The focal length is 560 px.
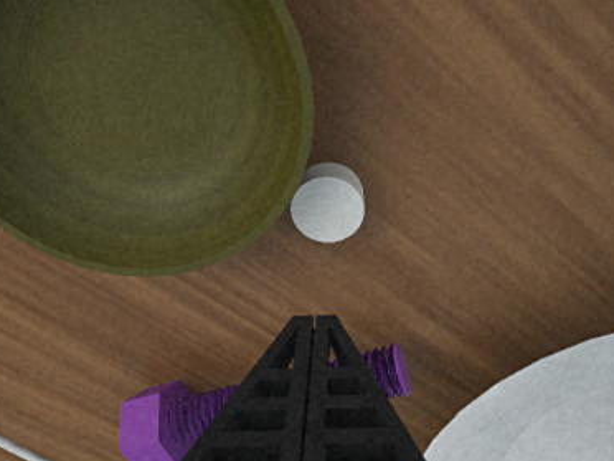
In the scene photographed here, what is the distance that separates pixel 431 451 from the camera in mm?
217

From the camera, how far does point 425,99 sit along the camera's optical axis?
16.9 centimetres

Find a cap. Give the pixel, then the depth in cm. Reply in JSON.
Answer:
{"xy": [327, 202], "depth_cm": 17.6}

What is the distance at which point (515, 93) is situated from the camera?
0.545 ft

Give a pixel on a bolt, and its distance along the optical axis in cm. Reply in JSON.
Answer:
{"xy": [182, 418], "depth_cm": 21.7}

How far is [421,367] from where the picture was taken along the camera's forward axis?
0.733 ft

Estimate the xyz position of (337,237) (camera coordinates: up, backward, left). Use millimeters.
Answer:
(-2, -182, -11)

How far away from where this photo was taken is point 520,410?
0.22 meters

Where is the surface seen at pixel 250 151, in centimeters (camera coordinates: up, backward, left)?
(2.4, -17.2, 1.7)

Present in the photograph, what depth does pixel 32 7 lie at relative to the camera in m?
0.16

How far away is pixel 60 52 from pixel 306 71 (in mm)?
76

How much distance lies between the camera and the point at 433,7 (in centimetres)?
15.6

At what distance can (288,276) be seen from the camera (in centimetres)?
20.5

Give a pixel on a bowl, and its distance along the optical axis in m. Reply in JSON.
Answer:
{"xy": [99, 66], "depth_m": 0.168}
